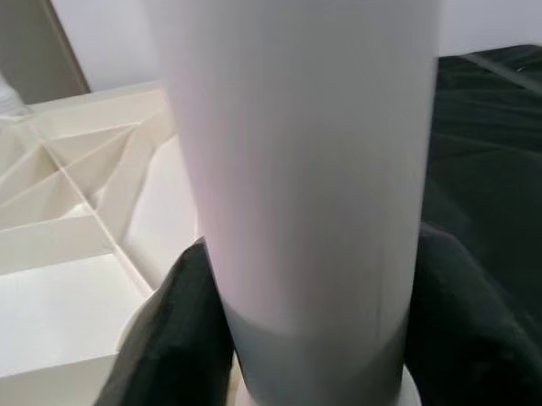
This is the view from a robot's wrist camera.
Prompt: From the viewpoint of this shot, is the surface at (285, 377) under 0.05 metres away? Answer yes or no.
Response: No.

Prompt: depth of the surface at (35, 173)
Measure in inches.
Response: 13.0 inches.

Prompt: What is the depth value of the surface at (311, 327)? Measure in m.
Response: 0.056 metres.

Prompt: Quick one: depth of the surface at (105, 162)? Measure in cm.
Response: 33.1 centimetres.

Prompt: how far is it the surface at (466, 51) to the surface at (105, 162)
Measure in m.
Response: 0.431 metres.

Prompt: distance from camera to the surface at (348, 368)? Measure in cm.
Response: 6.0 centimetres.

